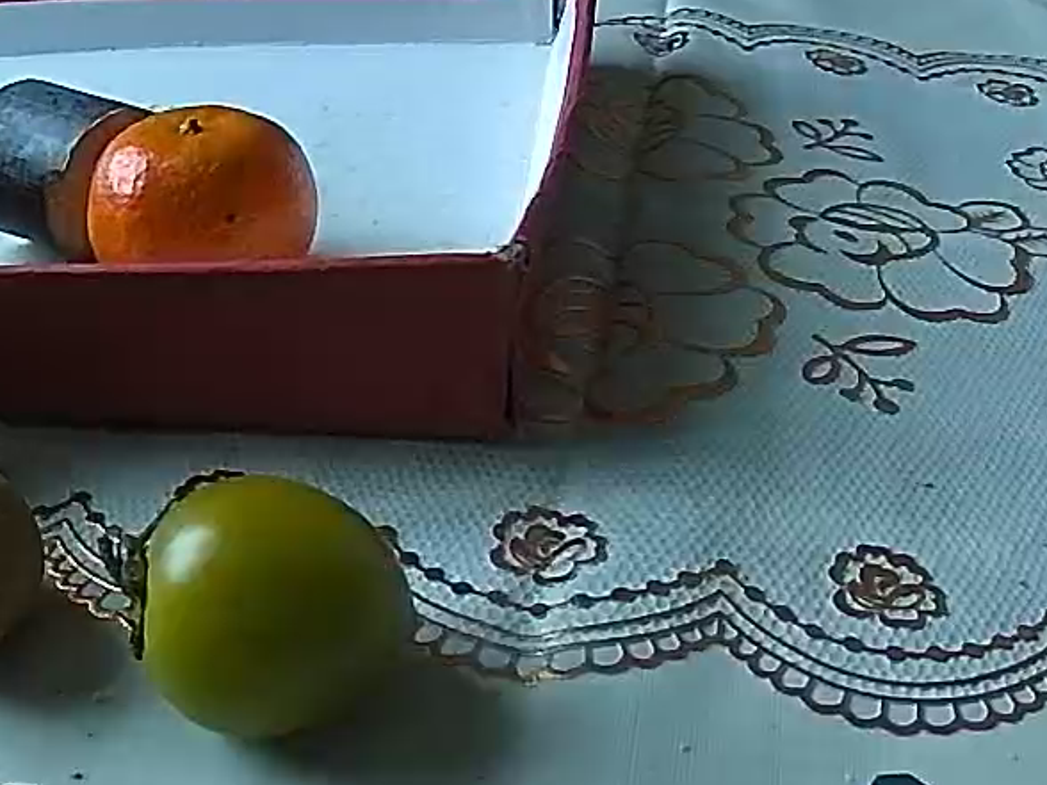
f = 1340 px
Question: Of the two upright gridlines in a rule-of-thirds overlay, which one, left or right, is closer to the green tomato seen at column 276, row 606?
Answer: Left.

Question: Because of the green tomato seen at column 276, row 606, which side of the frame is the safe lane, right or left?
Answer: Right.

